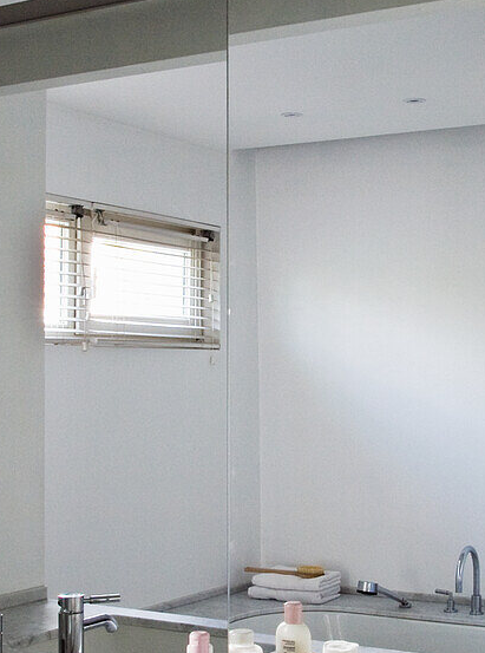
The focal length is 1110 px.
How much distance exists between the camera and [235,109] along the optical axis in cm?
195

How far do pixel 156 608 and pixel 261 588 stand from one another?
0.26m

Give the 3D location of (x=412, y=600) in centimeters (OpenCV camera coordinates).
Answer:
(26, 42, 169)

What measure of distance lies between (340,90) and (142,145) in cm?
45

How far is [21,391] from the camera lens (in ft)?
7.31

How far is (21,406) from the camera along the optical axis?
223 centimetres

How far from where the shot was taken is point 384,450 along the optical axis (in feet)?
5.71

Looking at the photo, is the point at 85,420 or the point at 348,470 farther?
the point at 85,420

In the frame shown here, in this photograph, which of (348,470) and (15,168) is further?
(15,168)

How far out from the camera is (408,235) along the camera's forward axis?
171cm

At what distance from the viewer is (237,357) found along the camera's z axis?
195cm

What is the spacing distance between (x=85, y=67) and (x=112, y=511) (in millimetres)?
861

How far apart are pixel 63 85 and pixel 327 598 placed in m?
1.12

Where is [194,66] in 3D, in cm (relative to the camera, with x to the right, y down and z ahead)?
(-9, -47, 202)

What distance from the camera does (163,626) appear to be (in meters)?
2.02

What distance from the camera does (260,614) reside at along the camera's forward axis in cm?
186

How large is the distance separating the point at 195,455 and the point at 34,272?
0.51m

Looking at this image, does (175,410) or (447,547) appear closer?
(447,547)

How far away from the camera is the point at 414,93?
5.56 feet

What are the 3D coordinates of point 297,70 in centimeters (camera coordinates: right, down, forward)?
(9, -43, 186)

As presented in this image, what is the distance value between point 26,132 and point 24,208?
0.15 meters
